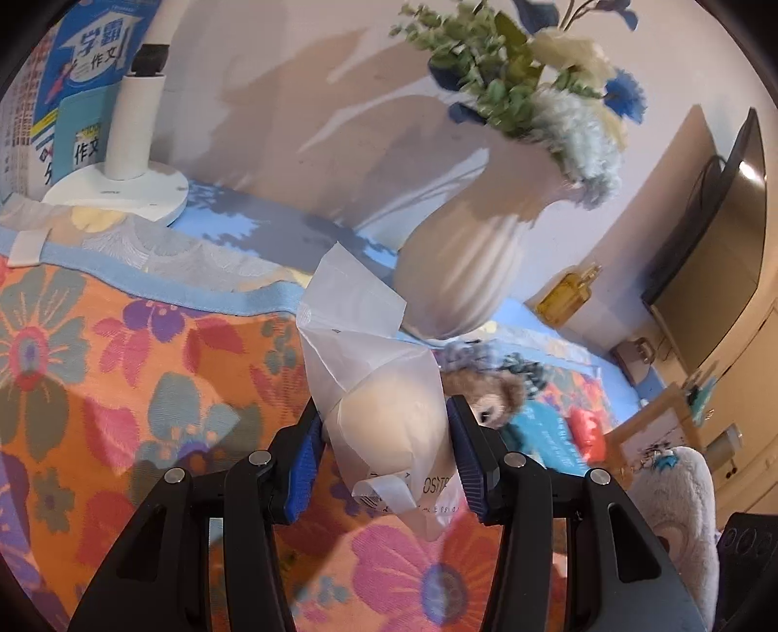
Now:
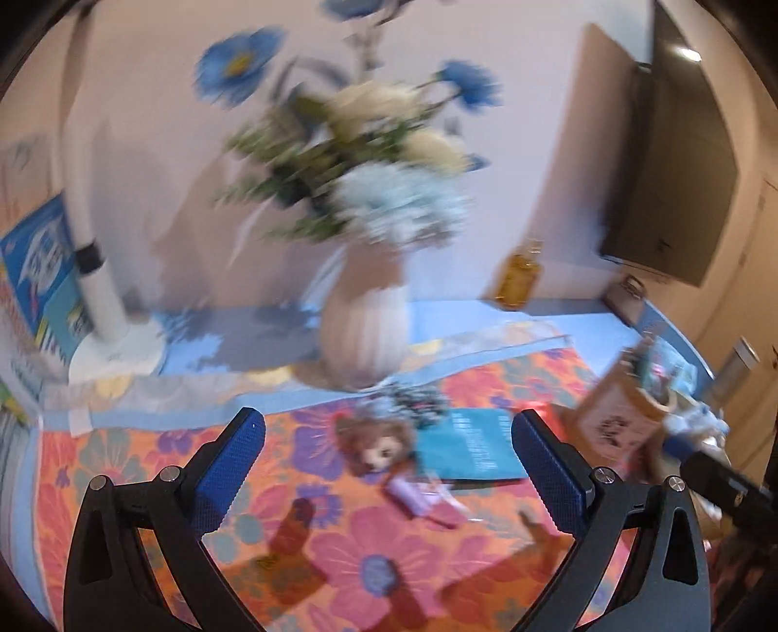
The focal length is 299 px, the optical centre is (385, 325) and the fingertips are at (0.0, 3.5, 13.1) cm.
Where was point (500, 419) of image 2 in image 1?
[558, 421]
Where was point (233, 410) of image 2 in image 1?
[260, 304]
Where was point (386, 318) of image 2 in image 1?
[509, 258]
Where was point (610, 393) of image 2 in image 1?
[659, 418]
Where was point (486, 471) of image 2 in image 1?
[569, 467]
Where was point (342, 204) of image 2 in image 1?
[553, 105]
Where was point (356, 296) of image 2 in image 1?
[495, 214]
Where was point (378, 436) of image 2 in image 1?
[481, 391]
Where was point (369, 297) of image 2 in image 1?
[507, 223]
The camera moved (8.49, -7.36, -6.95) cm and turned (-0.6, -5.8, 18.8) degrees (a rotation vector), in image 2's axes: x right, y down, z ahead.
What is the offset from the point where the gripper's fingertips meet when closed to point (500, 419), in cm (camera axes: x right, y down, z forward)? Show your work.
In image 1: (558, 421)
Lens distortion: too large to triangulate
Depth by eye ~ 29.1 cm
Right of the camera ~ 12.2 cm
Down from the camera ~ 10.1 cm
Offset = (right, down, depth) - fingertips = (12.2, 10.1, 29.1) - (0.0, 3.5, 13.1) = (12.2, 6.6, 16.0) cm
Would closing now pinch that exact spot? no
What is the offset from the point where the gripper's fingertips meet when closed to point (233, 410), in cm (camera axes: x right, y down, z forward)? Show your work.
In image 1: (260, 304)
Lens distortion: too large to triangulate
Depth by eye ~ 24.3 cm
Right of the camera ~ -14.1 cm
Down from the camera ~ 7.9 cm
Offset = (right, down, depth) - fingertips = (-14.1, 7.9, 24.3) - (0.0, 3.5, 13.1) = (-14.1, 4.4, 11.2) cm
Would closing now pinch that exact spot? no
